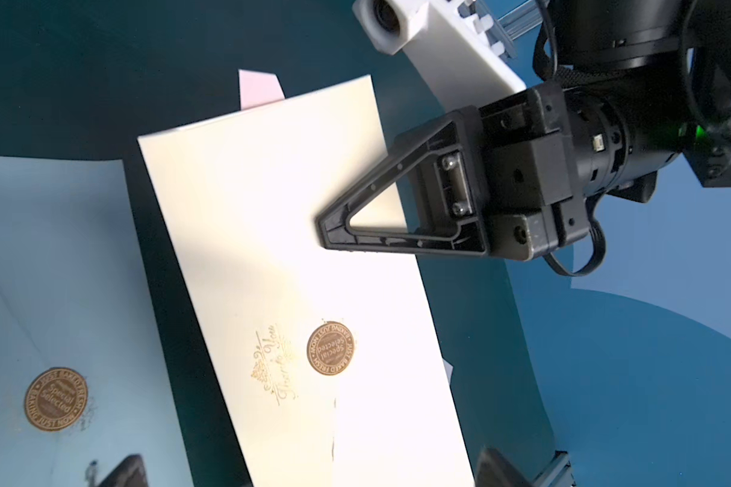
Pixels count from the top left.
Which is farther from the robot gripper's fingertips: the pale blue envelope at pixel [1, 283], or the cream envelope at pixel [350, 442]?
the pale blue envelope
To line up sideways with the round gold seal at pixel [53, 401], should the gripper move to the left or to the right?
left
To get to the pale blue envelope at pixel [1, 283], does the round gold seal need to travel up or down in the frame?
up
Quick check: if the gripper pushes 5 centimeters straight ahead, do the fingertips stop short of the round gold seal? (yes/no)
yes
